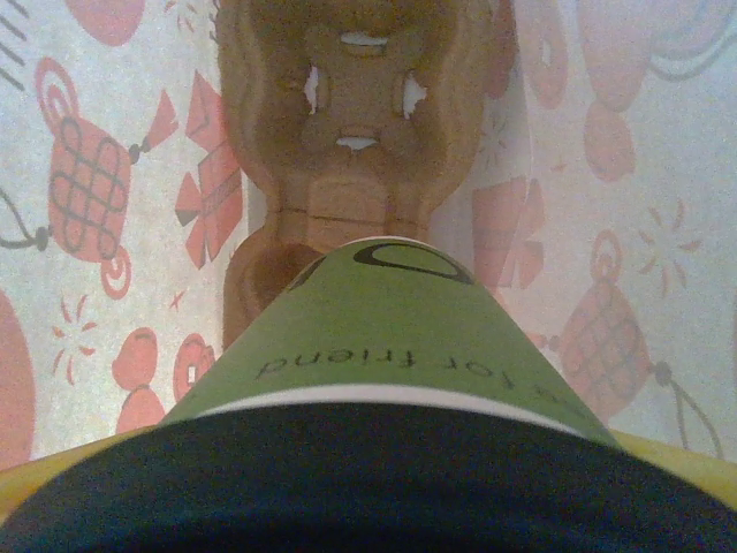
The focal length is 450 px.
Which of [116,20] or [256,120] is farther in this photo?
[256,120]

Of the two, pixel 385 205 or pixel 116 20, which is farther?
pixel 385 205

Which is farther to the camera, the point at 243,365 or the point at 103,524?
the point at 243,365

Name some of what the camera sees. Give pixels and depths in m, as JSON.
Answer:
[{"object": "brown pulp tray", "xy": [346, 115], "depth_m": 0.218}, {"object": "cup", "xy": [380, 334], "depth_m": 0.068}]

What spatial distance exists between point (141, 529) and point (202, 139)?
0.149 m

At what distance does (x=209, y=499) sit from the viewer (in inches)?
1.71

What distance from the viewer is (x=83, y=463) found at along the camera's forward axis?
0.053m

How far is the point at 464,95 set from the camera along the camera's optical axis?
17.9 centimetres

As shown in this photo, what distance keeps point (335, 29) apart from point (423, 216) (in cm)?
9.2

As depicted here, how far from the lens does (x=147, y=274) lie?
0.469 feet

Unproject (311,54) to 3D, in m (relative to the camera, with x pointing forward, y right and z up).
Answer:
(0.204, -0.023, 0.101)

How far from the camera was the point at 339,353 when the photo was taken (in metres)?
0.064

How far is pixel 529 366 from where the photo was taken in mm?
70

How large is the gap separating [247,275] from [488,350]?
0.474 ft

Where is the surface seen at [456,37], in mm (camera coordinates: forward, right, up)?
(172, 36, 92)

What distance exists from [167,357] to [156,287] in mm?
28

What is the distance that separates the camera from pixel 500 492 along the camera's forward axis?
0.143ft

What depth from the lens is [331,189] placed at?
19.4 cm
